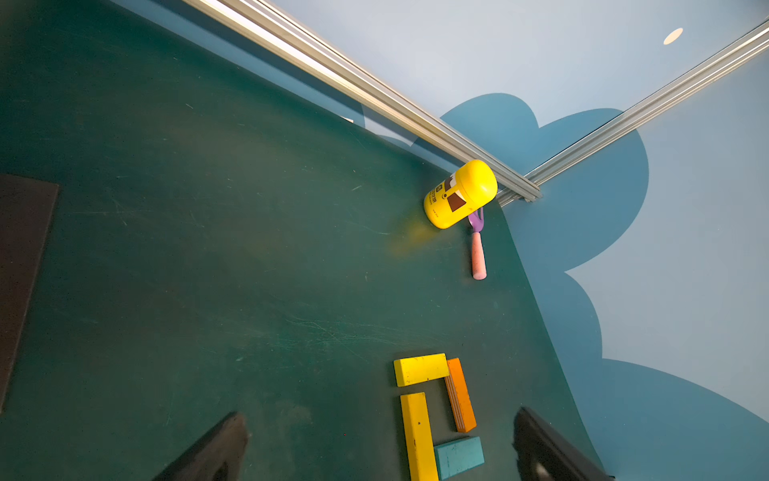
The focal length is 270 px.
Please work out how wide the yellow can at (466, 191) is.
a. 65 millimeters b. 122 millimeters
a
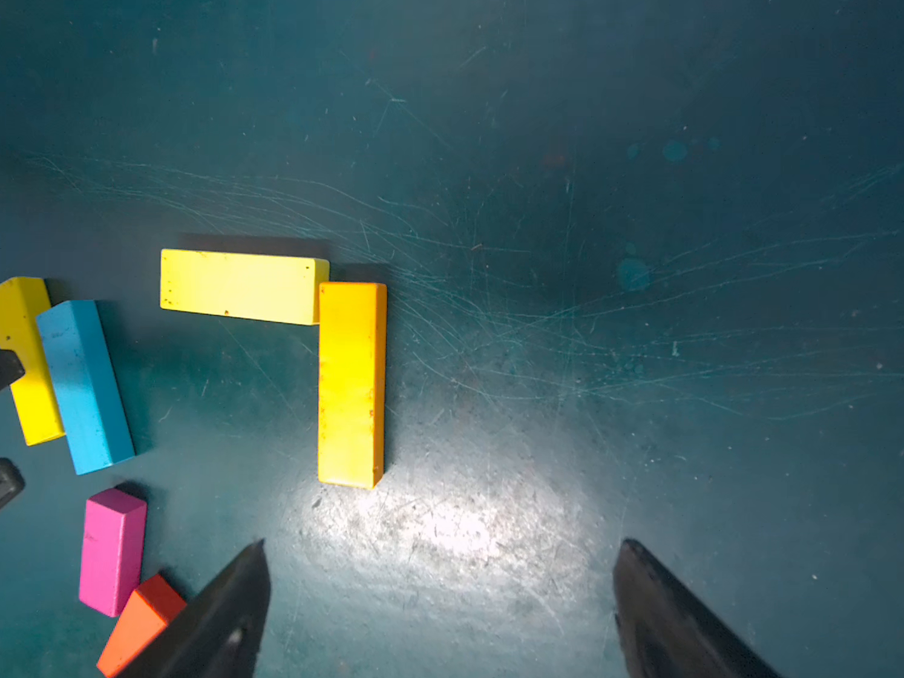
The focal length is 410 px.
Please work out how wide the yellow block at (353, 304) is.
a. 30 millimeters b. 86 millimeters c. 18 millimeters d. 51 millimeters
a
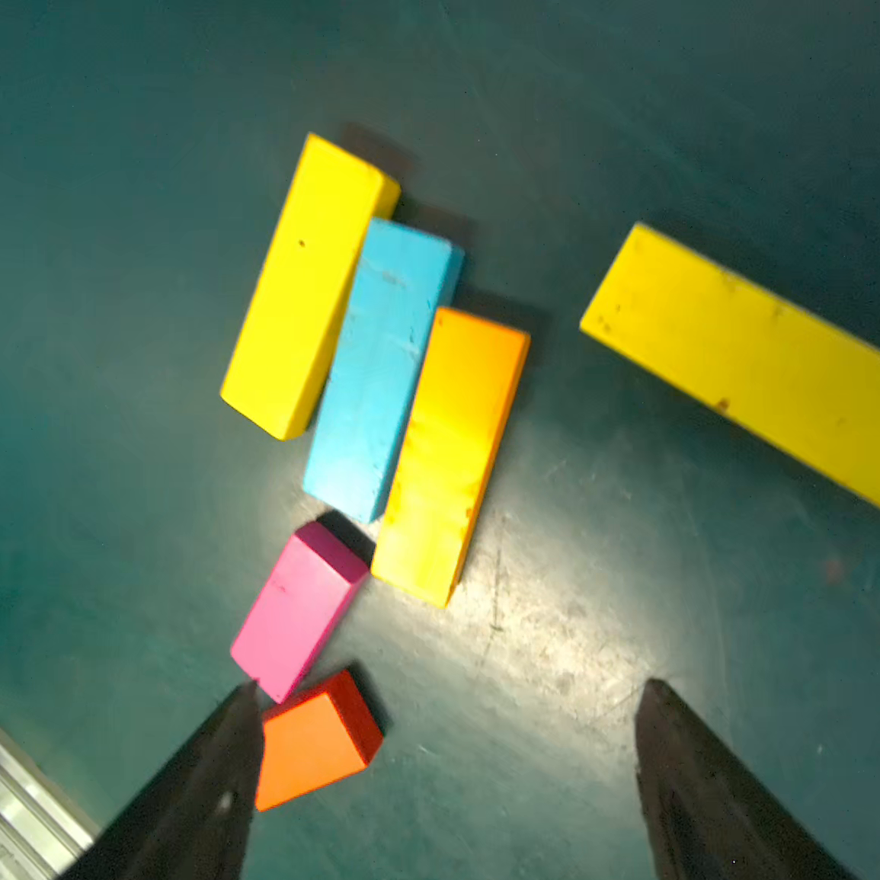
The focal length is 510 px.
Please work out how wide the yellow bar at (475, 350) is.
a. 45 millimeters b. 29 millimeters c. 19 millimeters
b
